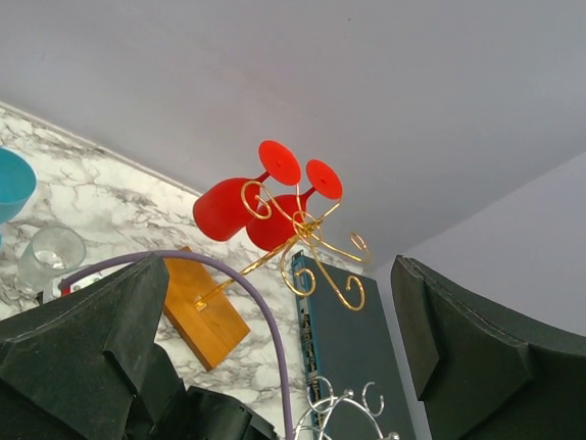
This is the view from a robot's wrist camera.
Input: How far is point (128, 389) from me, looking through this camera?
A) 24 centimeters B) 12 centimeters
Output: B) 12 centimeters
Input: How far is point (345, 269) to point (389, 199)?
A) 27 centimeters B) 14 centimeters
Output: A) 27 centimeters
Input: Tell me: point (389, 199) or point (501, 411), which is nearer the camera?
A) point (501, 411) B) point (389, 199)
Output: A) point (501, 411)
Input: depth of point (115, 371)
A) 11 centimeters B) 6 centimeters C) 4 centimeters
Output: A) 11 centimeters
